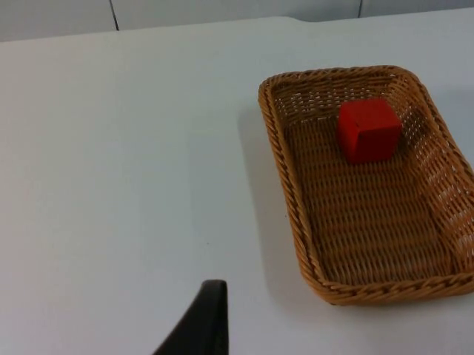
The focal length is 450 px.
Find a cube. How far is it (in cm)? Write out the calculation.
Pixel: (367, 129)
Edges: (338, 134), (401, 126)
Apparent span = sqrt((401 - 338)^2 + (134 - 126)^2) = 64 px
Physical span: about 6.9 cm
Depth = focal length * physical span / apparent span = 450 * 6.9 / 64 = 48.5 cm
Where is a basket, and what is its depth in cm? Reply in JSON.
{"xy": [284, 169], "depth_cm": 44.6}
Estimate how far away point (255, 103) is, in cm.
60.8
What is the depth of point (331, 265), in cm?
43.3
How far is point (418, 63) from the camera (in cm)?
65.9
